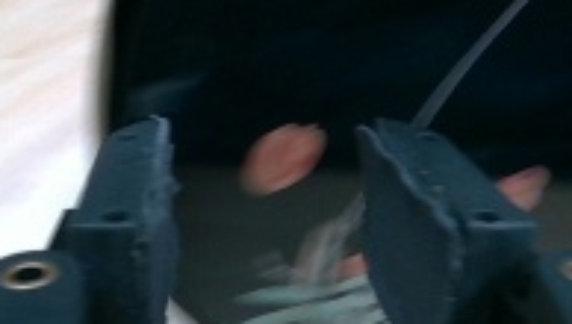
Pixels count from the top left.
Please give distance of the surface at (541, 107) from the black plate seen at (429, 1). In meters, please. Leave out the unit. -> 0.045
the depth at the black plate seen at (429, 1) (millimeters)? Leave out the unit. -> 148
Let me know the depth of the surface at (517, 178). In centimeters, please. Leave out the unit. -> 17.8
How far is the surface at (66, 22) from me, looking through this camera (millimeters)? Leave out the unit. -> 304
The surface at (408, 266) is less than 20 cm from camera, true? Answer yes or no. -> Yes
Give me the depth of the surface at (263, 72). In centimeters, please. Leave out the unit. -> 14.5
